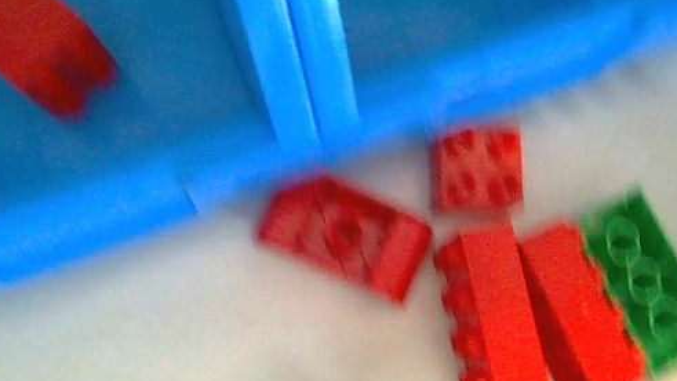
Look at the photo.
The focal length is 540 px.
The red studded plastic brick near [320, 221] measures 3 centimetres across.
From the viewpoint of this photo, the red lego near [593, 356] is 18 centimetres away.
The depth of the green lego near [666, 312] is 20 centimetres.
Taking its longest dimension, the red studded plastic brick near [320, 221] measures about 6 centimetres.
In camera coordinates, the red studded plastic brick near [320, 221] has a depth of 19 centimetres.
